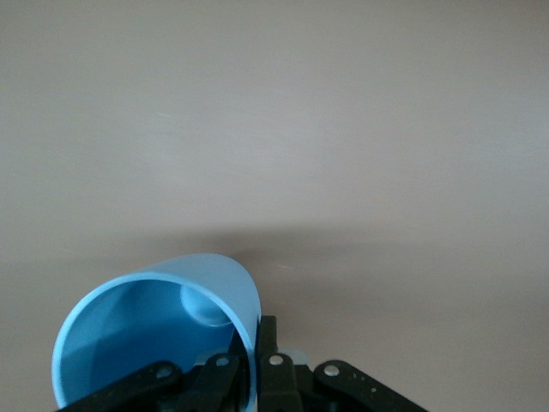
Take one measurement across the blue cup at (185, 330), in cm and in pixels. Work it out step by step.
Real span ≈ 7.5 cm
Opposite edges: (60, 329), (256, 332)
Apparent span = √((256 - 60)² + (332 - 329)²) = 196 px
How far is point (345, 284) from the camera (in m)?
0.307
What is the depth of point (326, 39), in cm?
28.6
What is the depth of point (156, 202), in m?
0.284
